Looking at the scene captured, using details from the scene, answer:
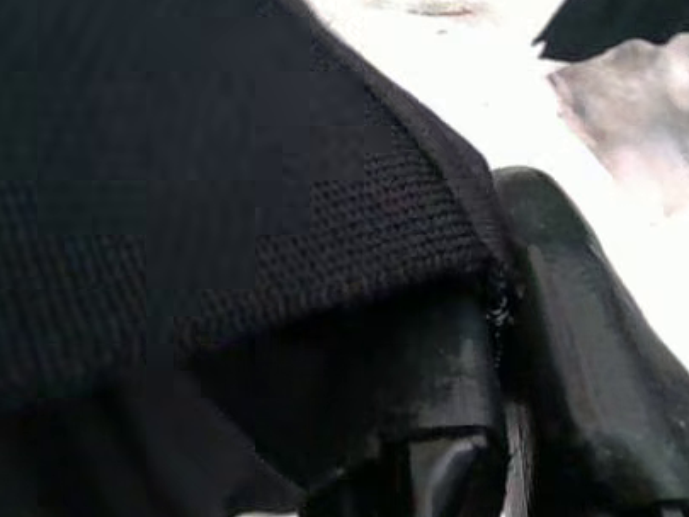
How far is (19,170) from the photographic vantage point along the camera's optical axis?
0.191 ft

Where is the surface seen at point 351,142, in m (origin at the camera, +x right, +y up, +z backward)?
(0.001, 0.011, -0.062)

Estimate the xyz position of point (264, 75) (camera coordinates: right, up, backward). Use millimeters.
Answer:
(-7, 17, -64)

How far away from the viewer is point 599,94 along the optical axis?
105.3cm

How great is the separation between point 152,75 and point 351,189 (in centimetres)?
2.1

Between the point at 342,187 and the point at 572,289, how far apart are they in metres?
0.023

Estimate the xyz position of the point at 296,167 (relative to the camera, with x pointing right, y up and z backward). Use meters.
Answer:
(-0.004, 0.008, -0.061)

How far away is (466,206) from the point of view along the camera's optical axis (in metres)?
0.062

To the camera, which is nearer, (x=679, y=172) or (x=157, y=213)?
(x=157, y=213)

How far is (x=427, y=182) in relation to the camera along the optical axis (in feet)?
0.203

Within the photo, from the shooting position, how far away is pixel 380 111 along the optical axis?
0.064 meters

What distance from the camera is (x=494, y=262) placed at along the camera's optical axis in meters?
0.061

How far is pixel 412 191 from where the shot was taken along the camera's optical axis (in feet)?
0.201

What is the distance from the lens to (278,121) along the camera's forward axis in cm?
6.2

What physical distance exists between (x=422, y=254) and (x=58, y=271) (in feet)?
0.099

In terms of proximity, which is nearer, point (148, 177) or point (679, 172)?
point (148, 177)

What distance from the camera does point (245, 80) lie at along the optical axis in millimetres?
63

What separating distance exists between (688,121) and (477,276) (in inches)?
44.02

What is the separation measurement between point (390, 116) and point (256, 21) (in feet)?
0.055
